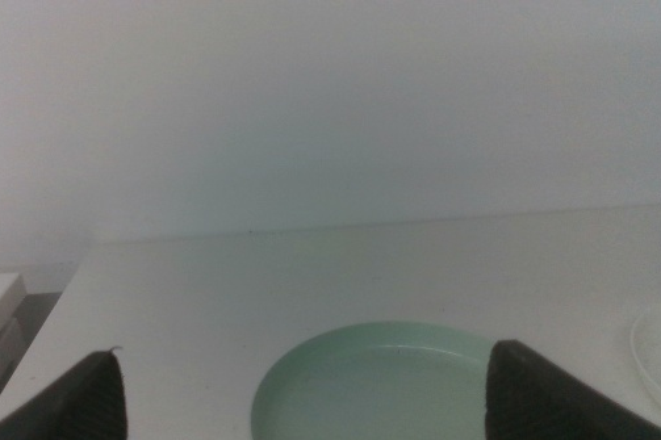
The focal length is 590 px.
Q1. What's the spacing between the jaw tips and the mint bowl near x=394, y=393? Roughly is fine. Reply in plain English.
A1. The Euclidean distance from the gripper fingertips to the mint bowl near x=394, y=393 is 30 centimeters.

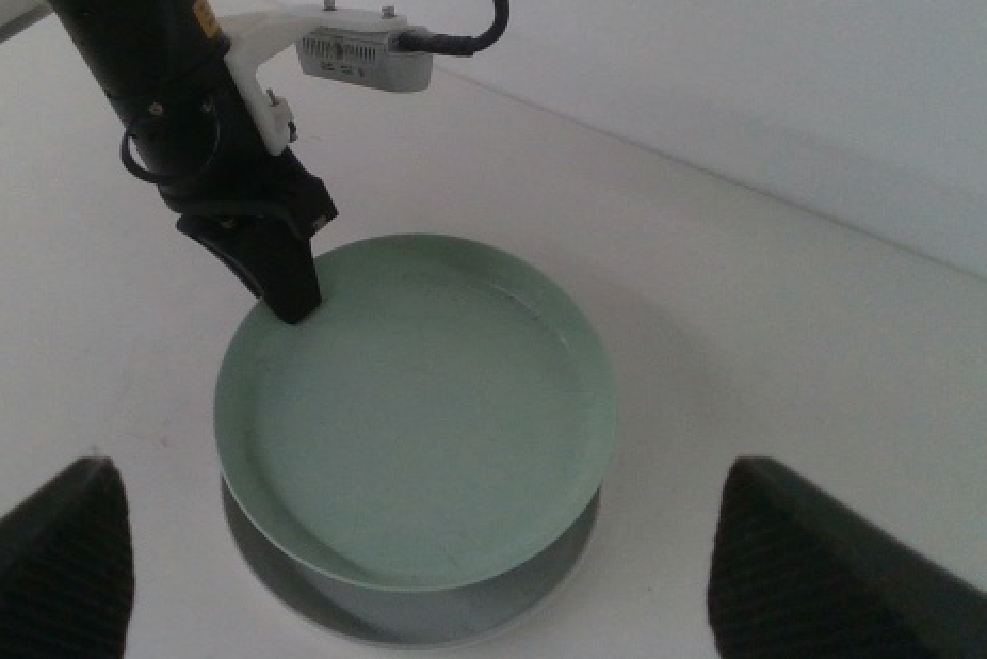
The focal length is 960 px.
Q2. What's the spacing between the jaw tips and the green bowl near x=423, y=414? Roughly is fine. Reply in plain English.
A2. The Euclidean distance from the gripper fingertips to the green bowl near x=423, y=414 is 35 centimeters.

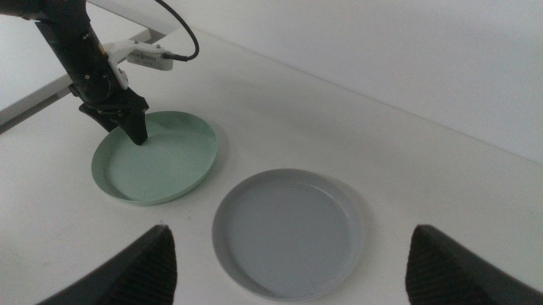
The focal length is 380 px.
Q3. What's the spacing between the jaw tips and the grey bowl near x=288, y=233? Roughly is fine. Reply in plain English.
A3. The Euclidean distance from the gripper fingertips to the grey bowl near x=288, y=233 is 38 centimeters.

